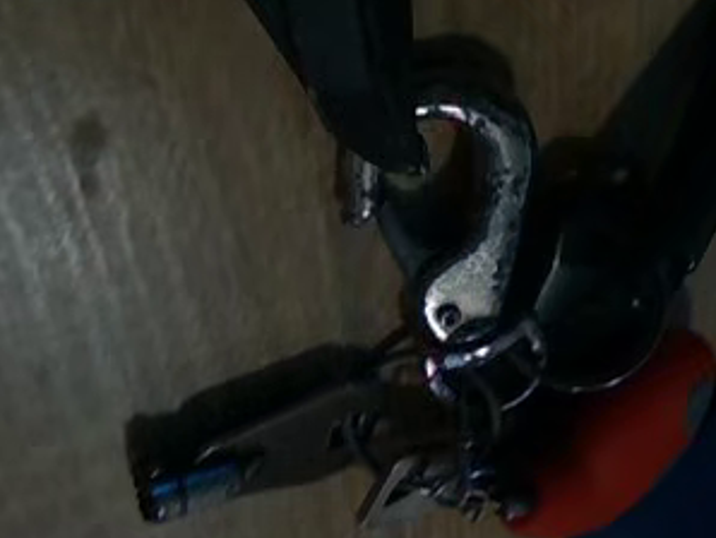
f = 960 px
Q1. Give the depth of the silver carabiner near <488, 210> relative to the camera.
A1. Roughly 128 millimetres.

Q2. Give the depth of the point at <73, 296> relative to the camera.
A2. Roughly 120 millimetres.

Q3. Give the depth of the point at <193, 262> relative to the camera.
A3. Roughly 124 millimetres.

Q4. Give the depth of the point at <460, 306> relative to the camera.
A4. Roughly 136 millimetres.

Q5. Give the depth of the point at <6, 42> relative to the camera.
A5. Roughly 100 millimetres.

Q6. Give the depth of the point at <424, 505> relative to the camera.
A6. Roughly 162 millimetres.

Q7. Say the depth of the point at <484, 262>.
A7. Roughly 132 millimetres.

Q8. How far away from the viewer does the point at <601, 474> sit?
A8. Roughly 157 millimetres.

